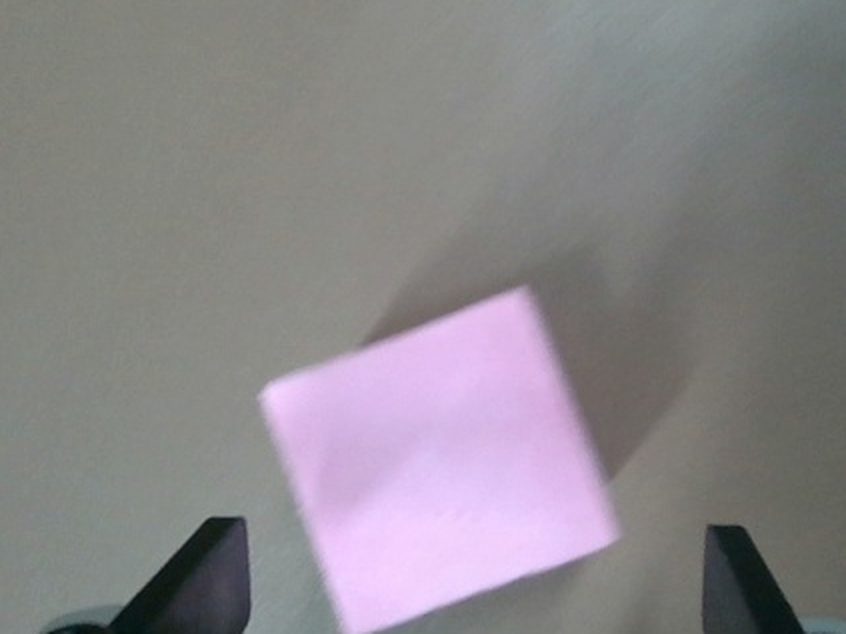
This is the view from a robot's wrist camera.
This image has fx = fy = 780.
### how do i move the hand so it points straight at the pink block at column 443, row 461, left/right and up/down
left: 8 millimetres, then up: 19 millimetres

### How far forward is the pink block at column 443, row 461, measured from the fingertips along where the gripper points?
9 millimetres

